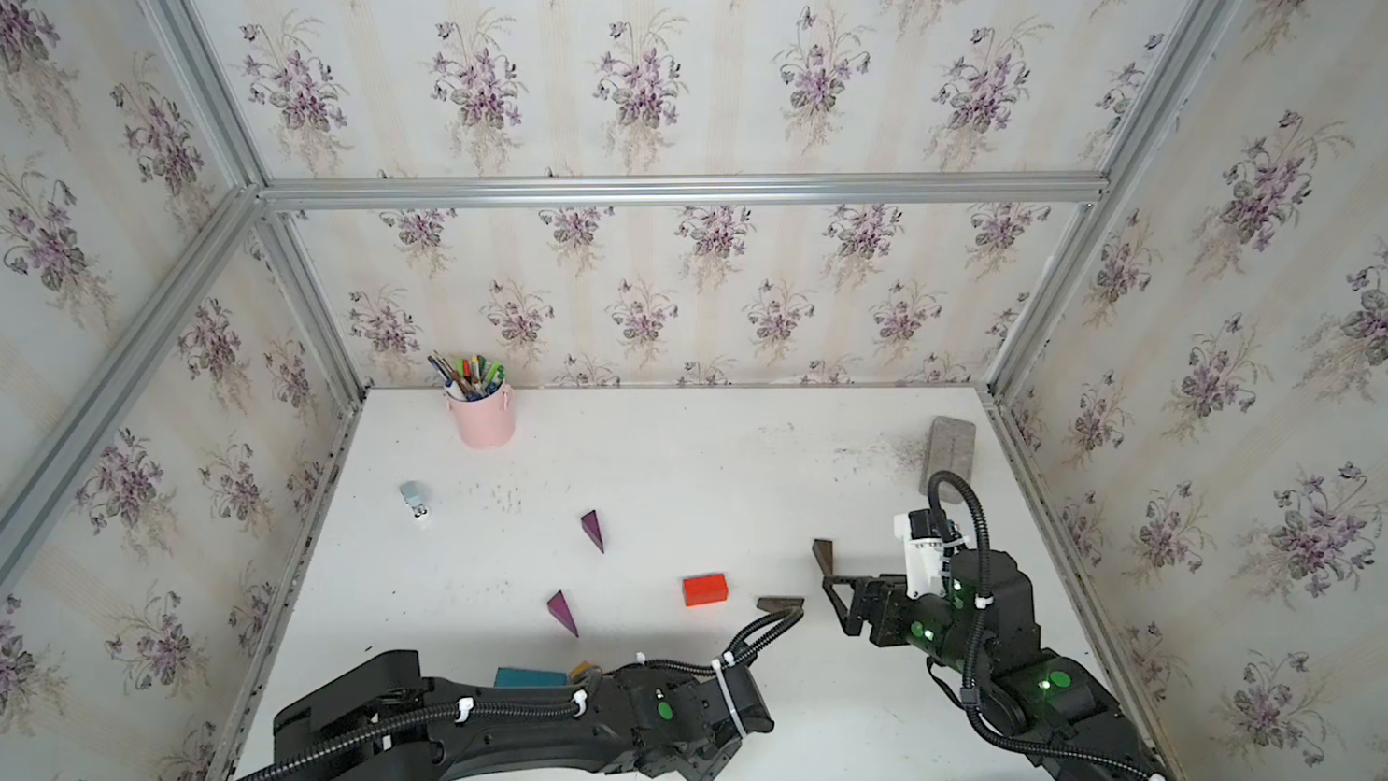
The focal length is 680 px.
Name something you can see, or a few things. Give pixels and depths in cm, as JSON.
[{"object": "pink pen cup", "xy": [483, 422], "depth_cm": 108.2}, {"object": "colourful pens bundle", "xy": [474, 377], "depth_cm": 108.2}]
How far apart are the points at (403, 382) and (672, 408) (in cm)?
49.2
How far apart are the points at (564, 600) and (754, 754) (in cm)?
31.6
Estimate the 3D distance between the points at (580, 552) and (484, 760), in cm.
55.2
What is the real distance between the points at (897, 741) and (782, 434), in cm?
51.0
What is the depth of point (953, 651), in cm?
64.7
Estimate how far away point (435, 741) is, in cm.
43.6
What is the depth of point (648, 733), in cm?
55.6
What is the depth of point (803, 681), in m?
0.888
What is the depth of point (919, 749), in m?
0.832
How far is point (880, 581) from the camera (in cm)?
71.3
